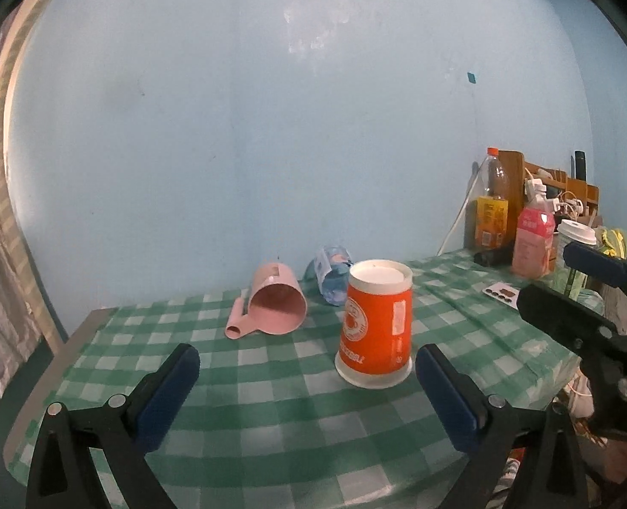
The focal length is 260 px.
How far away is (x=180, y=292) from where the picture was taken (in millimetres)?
448

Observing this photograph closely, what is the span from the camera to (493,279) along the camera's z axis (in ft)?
1.399

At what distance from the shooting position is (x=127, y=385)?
0.219 m

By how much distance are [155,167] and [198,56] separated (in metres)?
0.223

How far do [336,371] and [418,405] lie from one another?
0.319 feet

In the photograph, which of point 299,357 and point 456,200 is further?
point 456,200

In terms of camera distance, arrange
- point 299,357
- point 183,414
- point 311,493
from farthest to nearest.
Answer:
point 299,357, point 183,414, point 311,493

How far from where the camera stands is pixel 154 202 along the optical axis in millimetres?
394

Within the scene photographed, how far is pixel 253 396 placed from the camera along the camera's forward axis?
0.227 metres

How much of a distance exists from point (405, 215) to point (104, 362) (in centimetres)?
60.4

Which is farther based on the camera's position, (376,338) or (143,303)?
(143,303)

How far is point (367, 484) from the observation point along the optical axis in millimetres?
132

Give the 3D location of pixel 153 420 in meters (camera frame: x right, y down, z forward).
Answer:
(-0.051, 0.052, 0.059)

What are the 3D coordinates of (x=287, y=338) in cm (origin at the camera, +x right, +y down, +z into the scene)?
(-3.3, 10.7, 32.3)

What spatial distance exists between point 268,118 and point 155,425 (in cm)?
45.9

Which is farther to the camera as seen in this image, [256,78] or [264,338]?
[256,78]

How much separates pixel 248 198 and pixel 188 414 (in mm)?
351

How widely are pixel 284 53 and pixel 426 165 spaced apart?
1.227 feet

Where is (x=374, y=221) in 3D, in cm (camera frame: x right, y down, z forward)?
(12.3, -6.7, 51.8)

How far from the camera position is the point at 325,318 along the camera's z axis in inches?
14.43

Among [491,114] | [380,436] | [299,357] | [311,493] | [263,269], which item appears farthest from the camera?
[491,114]

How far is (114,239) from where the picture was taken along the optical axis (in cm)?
38.5

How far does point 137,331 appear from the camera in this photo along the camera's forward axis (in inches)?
12.98
